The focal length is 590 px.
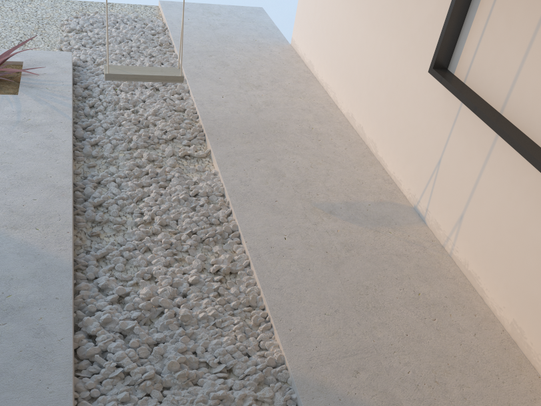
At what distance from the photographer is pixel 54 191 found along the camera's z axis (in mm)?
2970

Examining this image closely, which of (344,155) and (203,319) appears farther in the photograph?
(344,155)

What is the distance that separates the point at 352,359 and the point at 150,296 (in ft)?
3.00

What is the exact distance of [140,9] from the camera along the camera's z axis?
19.4 ft

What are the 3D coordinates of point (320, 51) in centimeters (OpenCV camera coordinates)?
(40, -120, 483)

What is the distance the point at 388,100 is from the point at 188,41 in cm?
217

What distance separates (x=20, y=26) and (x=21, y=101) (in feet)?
5.57

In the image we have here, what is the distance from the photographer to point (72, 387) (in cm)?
201

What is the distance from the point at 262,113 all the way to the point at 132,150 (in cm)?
103

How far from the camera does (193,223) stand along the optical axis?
3.04 metres

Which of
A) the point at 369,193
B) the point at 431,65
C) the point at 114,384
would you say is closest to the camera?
the point at 114,384

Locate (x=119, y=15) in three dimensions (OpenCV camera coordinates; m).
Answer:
(-1.39, -1.72, 5.54)

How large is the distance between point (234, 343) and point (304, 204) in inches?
44.8

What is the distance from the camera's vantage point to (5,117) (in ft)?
11.6

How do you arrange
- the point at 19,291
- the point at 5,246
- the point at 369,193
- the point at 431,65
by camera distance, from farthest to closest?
the point at 369,193 → the point at 431,65 → the point at 5,246 → the point at 19,291

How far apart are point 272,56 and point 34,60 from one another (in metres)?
1.96

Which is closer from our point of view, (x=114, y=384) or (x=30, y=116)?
(x=114, y=384)

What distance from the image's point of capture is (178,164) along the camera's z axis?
3588 mm

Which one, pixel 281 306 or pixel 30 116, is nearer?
pixel 281 306

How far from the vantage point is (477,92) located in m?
2.90

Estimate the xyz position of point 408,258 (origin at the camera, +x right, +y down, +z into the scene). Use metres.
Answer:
(0.71, 0.29, 3.06)

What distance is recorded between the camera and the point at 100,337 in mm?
2277

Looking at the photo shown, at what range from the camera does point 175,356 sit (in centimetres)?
226
